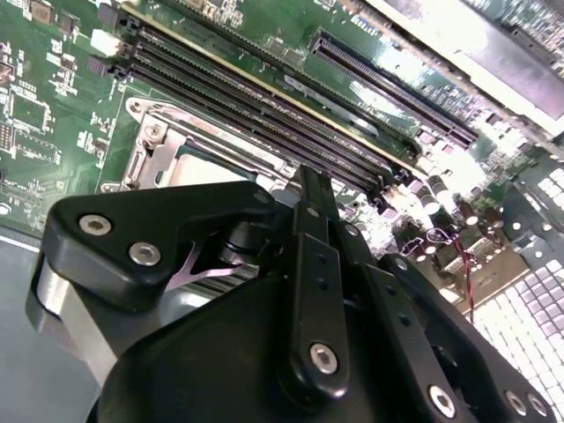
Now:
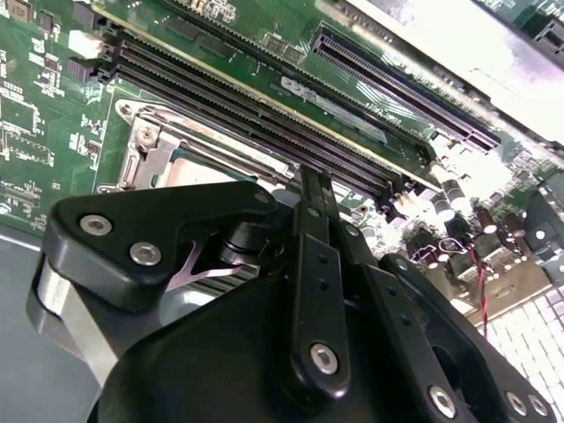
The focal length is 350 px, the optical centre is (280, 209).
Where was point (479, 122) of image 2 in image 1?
[459, 120]
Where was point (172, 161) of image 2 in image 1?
[177, 157]
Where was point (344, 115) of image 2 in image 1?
[339, 110]
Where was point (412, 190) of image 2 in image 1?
[401, 182]
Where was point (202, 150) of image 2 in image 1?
[206, 146]
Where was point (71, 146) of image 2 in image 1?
[79, 144]
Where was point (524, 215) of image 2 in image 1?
[501, 209]
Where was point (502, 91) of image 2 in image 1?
[480, 70]
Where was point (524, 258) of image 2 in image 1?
[504, 248]
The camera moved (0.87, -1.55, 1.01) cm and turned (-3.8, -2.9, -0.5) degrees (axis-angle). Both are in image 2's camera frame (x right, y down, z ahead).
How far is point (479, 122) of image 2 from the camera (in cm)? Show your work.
Same point in image 1: (459, 120)
Lens distortion: small
With the camera's turn undone = (459, 120) rotated by (3.8, 2.9, 0.5) degrees = (487, 94)
Disparity in y = 94 - 122 = -28 px
Pixels from centre = 94 - 209 = -115 px
Depth = (focal length * move down - pixels from centre * move ahead) / disparity = (350 * (-1.55) - (-115) * 1.01) / (-28) = (-542.5 - (-116.15)) / (-28) = -426.35 / (-28) = 15.2 cm
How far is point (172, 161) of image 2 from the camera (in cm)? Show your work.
Same point in image 1: (177, 157)
Lens distortion: small
With the camera's turn undone = (177, 157) rotated by (3.8, 2.9, 0.5) degrees = (195, 133)
Disparity in y = 133 - 161 = -28 px
Pixels from centre = 133 - 209 = -76 px
Depth = (focal length * move down - pixels from centre * move ahead) / disparity = (350 * (-1.55) - (-76) * 1.01) / (-28) = (-542.5 - (-76.76)) / (-28) = -465.74 / (-28) = 16.6 cm
